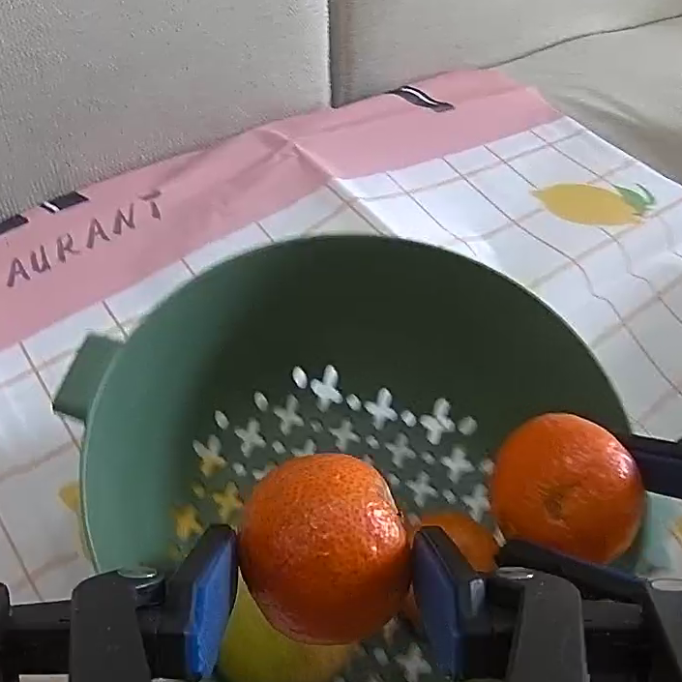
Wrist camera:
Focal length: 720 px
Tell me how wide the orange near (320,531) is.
3.3cm

